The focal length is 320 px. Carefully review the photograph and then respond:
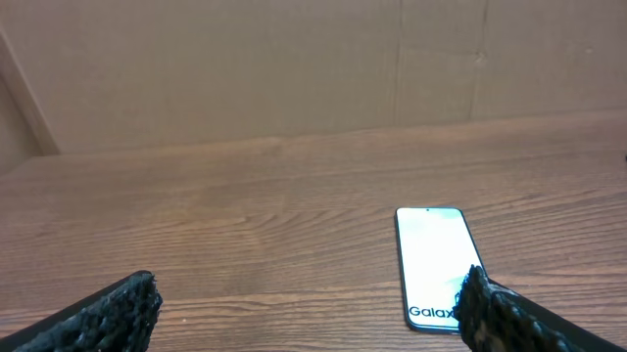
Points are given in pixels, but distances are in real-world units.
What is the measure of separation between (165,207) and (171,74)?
9.03 inches

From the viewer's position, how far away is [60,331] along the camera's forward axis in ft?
0.203

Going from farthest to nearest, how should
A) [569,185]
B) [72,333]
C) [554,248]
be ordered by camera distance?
[569,185] > [554,248] > [72,333]

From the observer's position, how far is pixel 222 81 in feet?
1.743

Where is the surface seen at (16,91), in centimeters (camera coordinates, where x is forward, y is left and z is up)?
(52.0, 49.2, 14.1)

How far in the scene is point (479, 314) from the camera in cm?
8.6

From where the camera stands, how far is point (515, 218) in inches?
13.99

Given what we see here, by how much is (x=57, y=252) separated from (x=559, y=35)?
2.642 feet

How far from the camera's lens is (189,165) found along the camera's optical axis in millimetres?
536

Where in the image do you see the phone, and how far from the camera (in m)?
[436, 262], 0.300 m

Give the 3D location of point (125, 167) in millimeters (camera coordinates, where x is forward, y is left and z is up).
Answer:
(553, 329, 16)

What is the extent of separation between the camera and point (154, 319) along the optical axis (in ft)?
0.312

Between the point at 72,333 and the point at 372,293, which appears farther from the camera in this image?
the point at 372,293

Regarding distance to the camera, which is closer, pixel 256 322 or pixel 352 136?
pixel 256 322

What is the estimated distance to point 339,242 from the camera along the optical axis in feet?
1.147

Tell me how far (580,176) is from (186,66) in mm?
595

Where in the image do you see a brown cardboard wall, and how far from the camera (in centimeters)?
(294, 68), 52.9 centimeters

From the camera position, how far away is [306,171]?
0.485 meters

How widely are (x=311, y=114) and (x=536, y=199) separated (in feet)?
1.182
